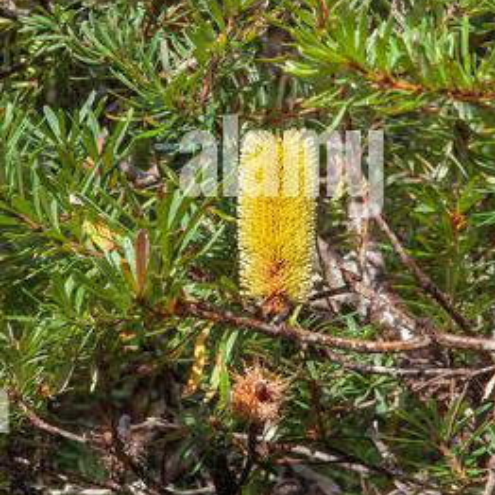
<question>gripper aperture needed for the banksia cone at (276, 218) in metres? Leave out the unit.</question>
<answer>0.05</answer>
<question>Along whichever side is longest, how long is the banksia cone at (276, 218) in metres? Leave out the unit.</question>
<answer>0.13</answer>
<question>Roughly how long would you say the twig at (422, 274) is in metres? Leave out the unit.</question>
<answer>0.13</answer>
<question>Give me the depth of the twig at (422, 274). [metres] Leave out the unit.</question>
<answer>1.84</answer>
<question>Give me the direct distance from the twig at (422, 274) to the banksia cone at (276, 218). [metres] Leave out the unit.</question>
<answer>0.25</answer>
